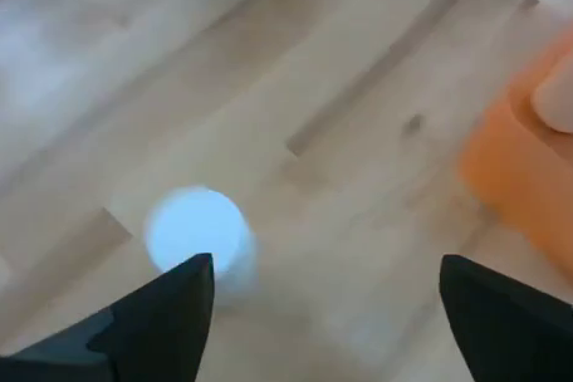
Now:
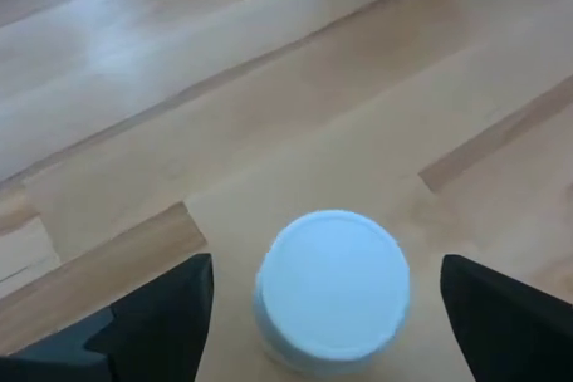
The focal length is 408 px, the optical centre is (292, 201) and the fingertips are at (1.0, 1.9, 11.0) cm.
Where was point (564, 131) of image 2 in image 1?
[395, 86]
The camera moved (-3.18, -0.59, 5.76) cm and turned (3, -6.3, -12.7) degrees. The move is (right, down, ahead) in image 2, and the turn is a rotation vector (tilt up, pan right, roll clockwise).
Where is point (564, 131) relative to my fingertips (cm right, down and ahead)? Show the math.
Match in image 1: (395, 86)
Lens distortion: small
Without the rotation = (395, 86) rotated by (-3, 6.3, 12.7) degrees = (464, 136)
Parallax in x = 464 - 564 = -100 px
Pixels from centre = 464 - 292 = 172 px
Depth = (focal length * move right - pixels from centre * move ahead) / parallax = (408 * (-3.18) - 172 * 5.76) / (-100) = (-1297.44 - 990.72) / (-100) = -2288.16 / (-100) = 22.9 cm
Right of the camera ~ 15.5 cm
Down from the camera ~ -4.0 cm
Offset = (right, down, depth) - fingertips = (15.5, -4.0, 22.9) - (1.0, 1.9, 11.0) = (14.5, -5.9, 11.9) cm
If I closed now, would that point be between the fingertips? no
